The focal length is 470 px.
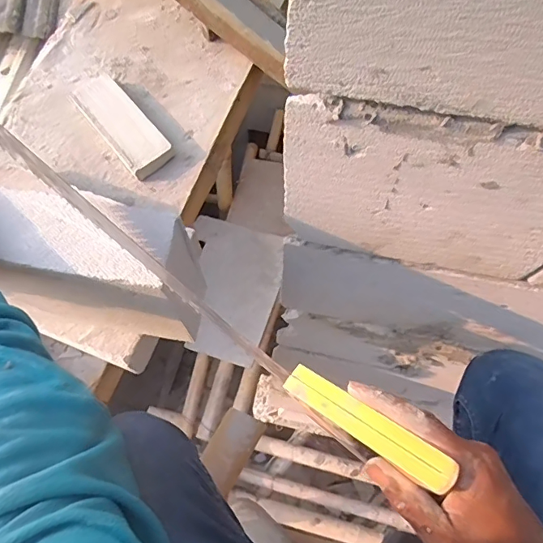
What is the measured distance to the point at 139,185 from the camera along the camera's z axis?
0.74 m

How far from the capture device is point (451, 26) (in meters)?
0.24

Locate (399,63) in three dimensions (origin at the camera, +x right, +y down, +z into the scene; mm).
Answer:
(74, -120, 271)

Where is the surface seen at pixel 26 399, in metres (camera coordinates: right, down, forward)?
(-0.148, 0.078, 0.284)

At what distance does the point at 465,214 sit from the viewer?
39.0 centimetres

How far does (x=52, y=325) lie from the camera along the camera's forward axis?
1.908 feet

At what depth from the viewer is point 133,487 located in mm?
303

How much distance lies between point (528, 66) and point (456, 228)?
0.17 m

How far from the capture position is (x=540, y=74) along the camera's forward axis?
0.857 feet

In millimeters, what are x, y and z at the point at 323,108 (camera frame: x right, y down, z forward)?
(35, -110, 316)

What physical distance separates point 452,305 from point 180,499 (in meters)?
0.38

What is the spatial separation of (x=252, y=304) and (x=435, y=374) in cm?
165.1

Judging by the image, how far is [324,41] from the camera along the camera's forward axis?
0.27 m

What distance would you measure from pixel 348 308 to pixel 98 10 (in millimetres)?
702

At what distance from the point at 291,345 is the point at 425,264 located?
397 millimetres

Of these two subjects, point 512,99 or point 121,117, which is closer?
point 512,99

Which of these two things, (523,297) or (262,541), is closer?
(523,297)

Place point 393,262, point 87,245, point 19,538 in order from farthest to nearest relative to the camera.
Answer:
1. point 393,262
2. point 87,245
3. point 19,538

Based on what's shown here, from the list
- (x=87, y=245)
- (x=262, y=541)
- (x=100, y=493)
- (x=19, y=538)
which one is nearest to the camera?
(x=19, y=538)

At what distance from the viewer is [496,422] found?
480 mm

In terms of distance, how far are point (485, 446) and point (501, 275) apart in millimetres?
233

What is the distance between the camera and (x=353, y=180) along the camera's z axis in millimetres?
380

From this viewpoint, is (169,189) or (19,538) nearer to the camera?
(19,538)
